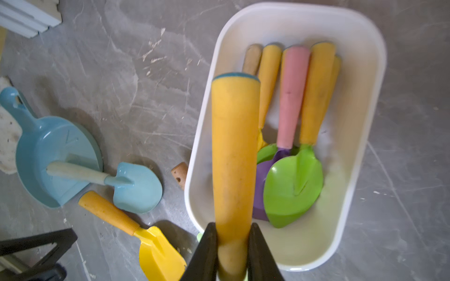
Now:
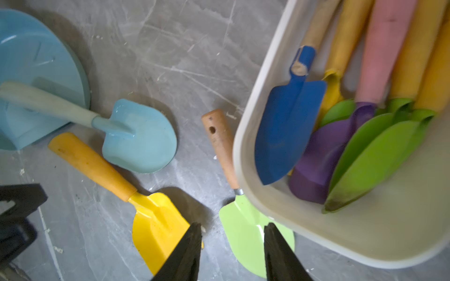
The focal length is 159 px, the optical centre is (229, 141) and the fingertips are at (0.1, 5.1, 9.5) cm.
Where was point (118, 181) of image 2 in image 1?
[125, 221]
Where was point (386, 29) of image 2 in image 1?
[286, 98]
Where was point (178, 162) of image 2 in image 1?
[165, 201]
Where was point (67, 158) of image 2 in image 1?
[90, 210]
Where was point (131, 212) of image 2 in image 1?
[137, 243]
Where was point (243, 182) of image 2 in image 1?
[193, 219]
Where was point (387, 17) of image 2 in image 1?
[286, 90]
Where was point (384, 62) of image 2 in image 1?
[288, 119]
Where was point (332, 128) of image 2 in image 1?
[260, 167]
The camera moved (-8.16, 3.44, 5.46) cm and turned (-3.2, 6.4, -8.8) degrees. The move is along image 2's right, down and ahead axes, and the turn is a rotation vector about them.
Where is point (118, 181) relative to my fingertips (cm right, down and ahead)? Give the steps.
Same point in image 1: (125, 221)
Lens distortion: small
With the camera's turn undone = (125, 221) rotated by (3.2, -6.4, 8.8) degrees = (89, 198)
Parallax in x = 89 - 118 = -29 px
Pixels from centre = 89 - 229 = -140 px
Depth = (focal length * move right - pixels from centre * move ahead) / parallax = (159 * (-8.16) - (-140) * 5.46) / (-29) = (-1297.44 - (-764.4)) / (-29) = -533.04 / (-29) = 18.4 cm
Right of the camera ~ -12.9 cm
Down from the camera ~ 4.4 cm
From the fingertips = (right, down, depth) - fingertips = (-12.9, 4.4, 18.4) - (0.1, 5.1, 9.5) = (-13.0, -0.7, 8.9) cm
Would the fingertips close on that exact spot? no
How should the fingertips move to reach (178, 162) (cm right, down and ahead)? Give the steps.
Same point in image 1: (165, 201)
Lens distortion: small
With the camera's turn undone = (165, 201) rotated by (3.2, -6.4, 8.8) degrees = (136, 182)
Parallax in x = 136 - 178 = -42 px
Pixels from centre = 136 - 229 = -93 px
Depth = (focal length * move right - pixels from centre * move ahead) / parallax = (159 * (-8.16) - (-93) * 5.46) / (-42) = (-1297.44 - (-507.78)) / (-42) = -789.66 / (-42) = 18.8 cm
Right of the camera = (x - centre x) * depth / focal length = (178 - 229) * 18.8 / 159 = -6.0 cm
Down from the camera = (y - centre y) * depth / focal length = (162 - 141) * 18.8 / 159 = 2.5 cm
From the fingertips = (right, down, depth) - fingertips = (-6.0, 2.5, 18.8) - (0.1, 5.1, 9.5) = (-6.1, -2.6, 9.3) cm
Would the fingertips close on that exact spot? no
